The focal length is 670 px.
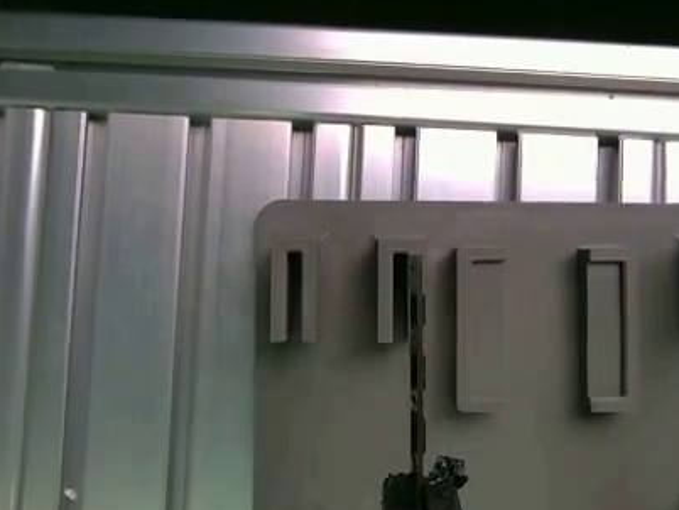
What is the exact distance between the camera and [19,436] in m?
0.259

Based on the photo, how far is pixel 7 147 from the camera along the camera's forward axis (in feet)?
0.849

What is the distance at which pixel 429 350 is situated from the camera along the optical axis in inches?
9.73

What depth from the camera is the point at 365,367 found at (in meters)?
0.249

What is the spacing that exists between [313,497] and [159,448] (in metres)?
0.060

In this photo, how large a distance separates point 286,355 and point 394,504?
0.098 metres

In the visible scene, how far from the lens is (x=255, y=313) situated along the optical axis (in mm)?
252

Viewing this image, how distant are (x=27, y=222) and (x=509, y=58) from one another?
0.194m

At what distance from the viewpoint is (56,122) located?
258 millimetres

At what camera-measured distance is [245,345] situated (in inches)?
10.03

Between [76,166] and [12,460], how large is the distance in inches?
4.43

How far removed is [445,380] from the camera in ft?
0.812

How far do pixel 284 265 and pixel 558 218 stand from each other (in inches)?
4.05

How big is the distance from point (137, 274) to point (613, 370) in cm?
17.8

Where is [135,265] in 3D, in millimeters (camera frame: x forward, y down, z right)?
(257, 4, -76)

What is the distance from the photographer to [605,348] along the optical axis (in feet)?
0.778

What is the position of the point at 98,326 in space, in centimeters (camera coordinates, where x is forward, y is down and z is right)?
(25.7, 2.7, -9.0)

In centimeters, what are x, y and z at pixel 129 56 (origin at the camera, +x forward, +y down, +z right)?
(25.6, -7.6, -8.0)
